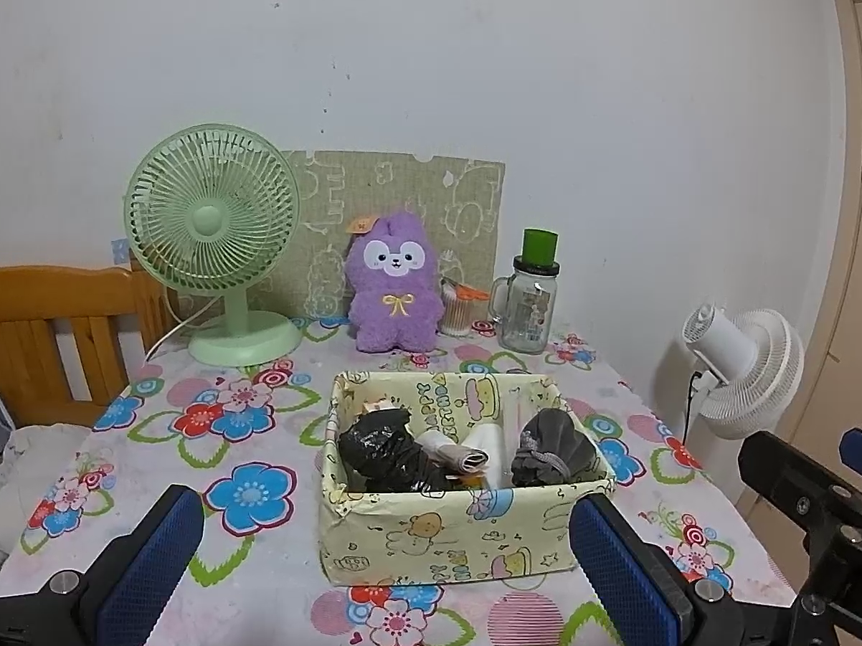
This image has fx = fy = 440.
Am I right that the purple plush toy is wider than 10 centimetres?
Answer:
yes
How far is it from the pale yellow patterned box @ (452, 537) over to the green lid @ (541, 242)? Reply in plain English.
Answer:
The pale yellow patterned box @ (452, 537) and the green lid @ (541, 242) sit about 47.7 centimetres from each other.
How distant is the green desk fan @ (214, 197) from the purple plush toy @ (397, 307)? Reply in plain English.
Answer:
Between the purple plush toy @ (397, 307) and the green desk fan @ (214, 197), the distance is 29.6 centimetres.
